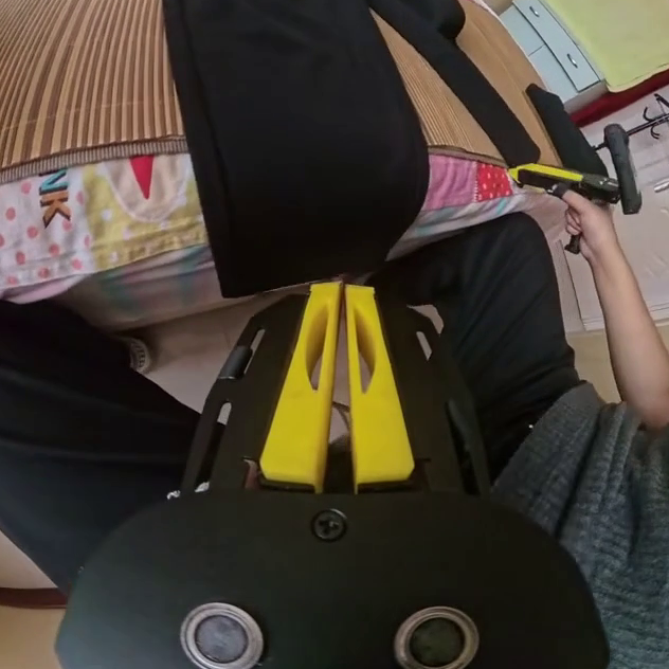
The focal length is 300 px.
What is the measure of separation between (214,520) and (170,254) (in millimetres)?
223

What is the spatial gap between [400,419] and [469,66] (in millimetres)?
621

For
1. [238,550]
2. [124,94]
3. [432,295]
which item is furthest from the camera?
[432,295]

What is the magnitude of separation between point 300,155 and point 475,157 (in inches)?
11.51

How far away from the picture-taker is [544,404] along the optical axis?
29.9 centimetres

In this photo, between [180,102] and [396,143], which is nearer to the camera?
[180,102]

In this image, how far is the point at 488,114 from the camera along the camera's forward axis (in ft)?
1.250

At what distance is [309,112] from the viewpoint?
221 mm

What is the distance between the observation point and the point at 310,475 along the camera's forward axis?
0.065 meters

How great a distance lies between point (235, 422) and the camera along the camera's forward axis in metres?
0.074

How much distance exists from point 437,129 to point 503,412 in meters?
0.369

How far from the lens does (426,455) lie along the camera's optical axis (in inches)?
2.68

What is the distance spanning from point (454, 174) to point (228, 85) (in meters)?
0.294

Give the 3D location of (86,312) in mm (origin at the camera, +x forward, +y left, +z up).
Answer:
(285, 297, 16)

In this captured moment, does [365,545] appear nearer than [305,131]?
Yes

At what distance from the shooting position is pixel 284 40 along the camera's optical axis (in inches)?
8.29

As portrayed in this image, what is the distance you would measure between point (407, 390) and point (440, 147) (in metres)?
0.360

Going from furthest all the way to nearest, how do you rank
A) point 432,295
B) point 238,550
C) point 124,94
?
point 432,295 → point 124,94 → point 238,550

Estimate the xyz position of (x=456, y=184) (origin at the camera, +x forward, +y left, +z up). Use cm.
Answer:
(34.4, -16.4, 19.7)

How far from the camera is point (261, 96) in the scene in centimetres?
20.1

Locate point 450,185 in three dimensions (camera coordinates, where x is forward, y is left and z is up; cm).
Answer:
(33.8, -15.2, 19.1)

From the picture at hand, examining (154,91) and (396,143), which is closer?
(154,91)

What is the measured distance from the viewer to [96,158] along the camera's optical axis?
148mm
